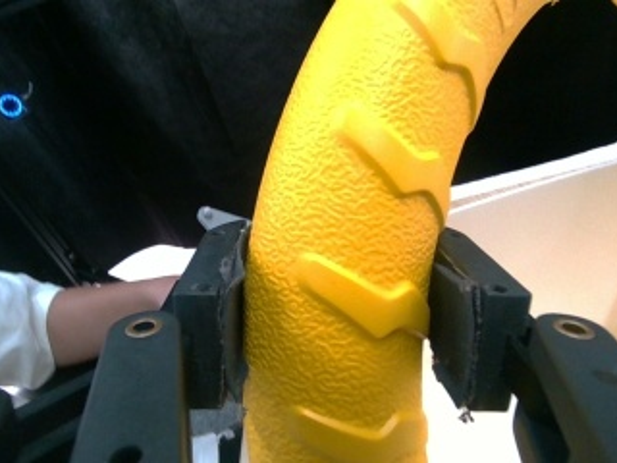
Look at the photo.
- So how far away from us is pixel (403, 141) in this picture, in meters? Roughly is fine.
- 0.07 m from the camera.
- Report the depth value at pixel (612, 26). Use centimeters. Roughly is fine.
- I'd estimate 108 cm.
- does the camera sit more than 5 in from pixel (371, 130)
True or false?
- false
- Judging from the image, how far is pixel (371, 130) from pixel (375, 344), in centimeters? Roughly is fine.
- Approximately 4 cm.
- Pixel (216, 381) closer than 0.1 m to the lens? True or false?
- true
